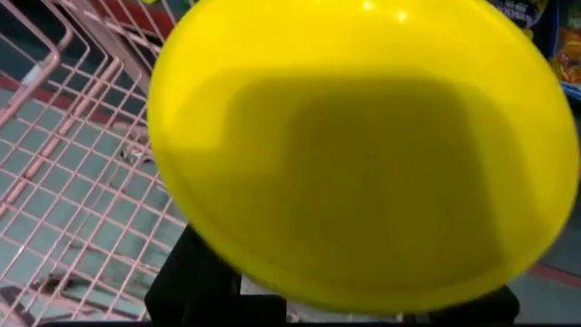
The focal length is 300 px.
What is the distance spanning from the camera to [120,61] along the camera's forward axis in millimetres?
341
